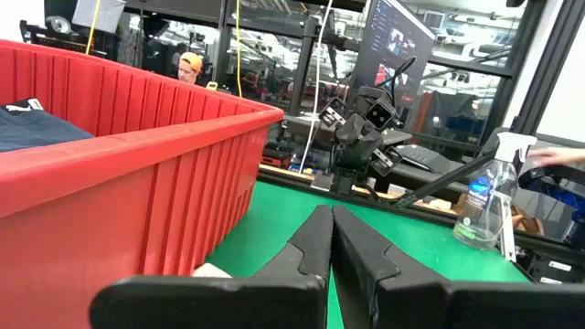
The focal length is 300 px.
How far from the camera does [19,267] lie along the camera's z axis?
4.66 inches

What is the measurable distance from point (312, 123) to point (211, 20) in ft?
8.27

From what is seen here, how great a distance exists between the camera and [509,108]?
9.843ft

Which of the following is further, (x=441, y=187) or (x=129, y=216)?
(x=441, y=187)

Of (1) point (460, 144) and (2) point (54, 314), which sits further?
(1) point (460, 144)

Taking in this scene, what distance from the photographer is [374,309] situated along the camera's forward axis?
0.06 m

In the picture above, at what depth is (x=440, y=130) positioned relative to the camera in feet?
11.29

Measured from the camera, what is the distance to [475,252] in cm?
62.0

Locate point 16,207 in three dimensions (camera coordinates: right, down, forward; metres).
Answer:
(-0.094, 0.014, 0.099)

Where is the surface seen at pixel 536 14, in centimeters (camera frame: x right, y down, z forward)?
(232.2, -148.1, 282.2)

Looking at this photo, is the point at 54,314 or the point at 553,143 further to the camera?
the point at 553,143

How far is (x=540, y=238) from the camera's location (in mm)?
748

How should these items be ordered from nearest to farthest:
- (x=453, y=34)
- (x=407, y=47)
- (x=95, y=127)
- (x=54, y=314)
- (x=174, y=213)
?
1. (x=54, y=314)
2. (x=174, y=213)
3. (x=95, y=127)
4. (x=407, y=47)
5. (x=453, y=34)

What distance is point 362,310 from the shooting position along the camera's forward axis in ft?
0.22

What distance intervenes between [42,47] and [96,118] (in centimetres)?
14.6

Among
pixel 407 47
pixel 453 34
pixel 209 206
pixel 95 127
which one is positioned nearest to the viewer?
pixel 209 206

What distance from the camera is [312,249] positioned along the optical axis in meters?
0.07

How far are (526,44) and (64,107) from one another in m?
3.76

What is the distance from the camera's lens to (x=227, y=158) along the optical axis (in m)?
0.35

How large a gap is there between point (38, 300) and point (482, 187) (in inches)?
28.84

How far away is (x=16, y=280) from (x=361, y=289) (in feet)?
0.46

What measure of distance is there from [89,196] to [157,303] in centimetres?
13.7

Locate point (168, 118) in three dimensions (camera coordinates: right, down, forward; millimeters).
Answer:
(-247, -97, 577)
